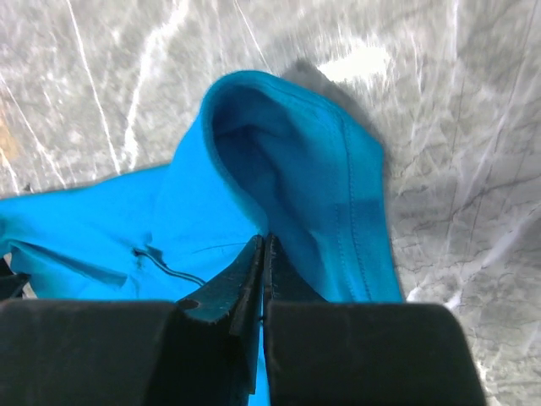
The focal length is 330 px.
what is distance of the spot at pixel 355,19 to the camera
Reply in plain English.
Depth: 4.8 inches.

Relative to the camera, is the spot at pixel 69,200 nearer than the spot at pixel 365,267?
Nope

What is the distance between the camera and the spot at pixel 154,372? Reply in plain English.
1.2 inches or so.

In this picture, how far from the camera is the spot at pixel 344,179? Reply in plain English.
The depth is 5.7 inches.

